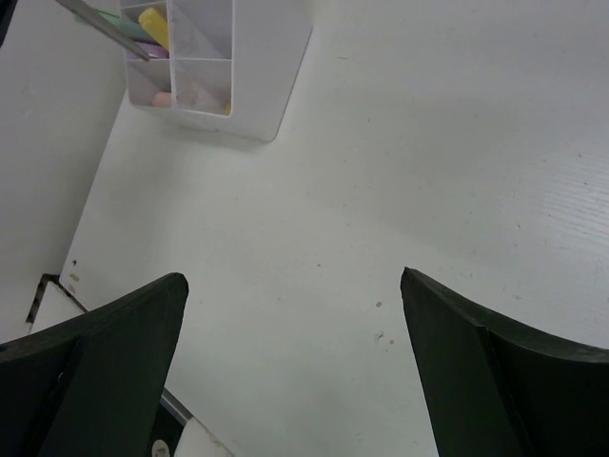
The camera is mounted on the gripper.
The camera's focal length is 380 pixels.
the yellow highlighter horizontal side vs hand: Left
gripper advance to level with the yellow highlighter: 33 cm
